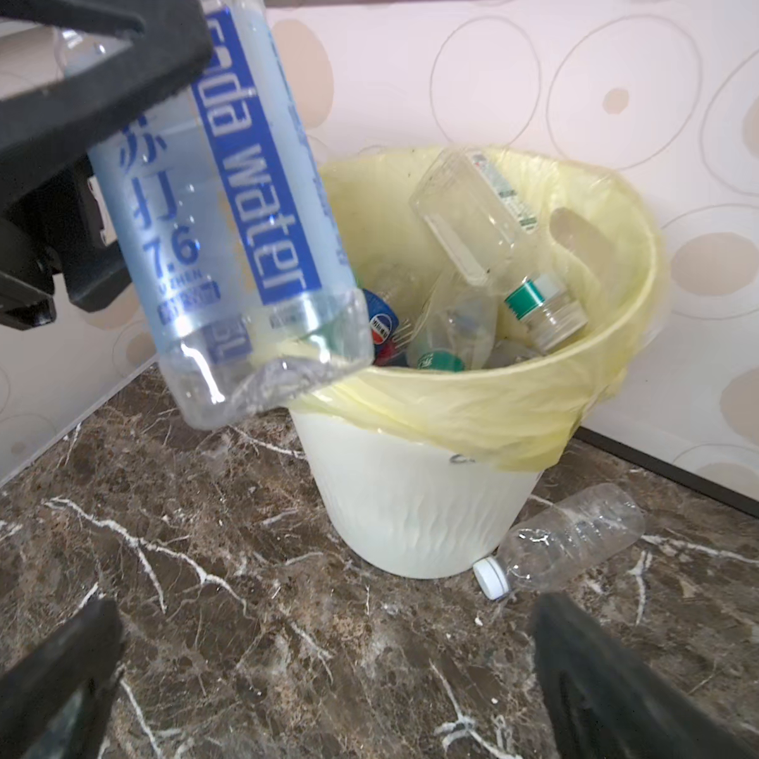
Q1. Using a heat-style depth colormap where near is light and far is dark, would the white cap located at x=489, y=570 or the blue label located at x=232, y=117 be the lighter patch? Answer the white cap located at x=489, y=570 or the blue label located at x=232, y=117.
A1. the blue label

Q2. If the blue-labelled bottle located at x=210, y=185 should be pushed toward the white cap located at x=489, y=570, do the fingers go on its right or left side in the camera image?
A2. left

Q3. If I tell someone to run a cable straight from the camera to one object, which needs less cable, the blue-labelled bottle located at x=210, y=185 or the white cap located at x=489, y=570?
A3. the blue-labelled bottle

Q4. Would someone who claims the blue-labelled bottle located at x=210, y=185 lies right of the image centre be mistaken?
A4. yes

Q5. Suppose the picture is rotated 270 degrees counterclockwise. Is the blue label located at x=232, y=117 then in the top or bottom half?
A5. top

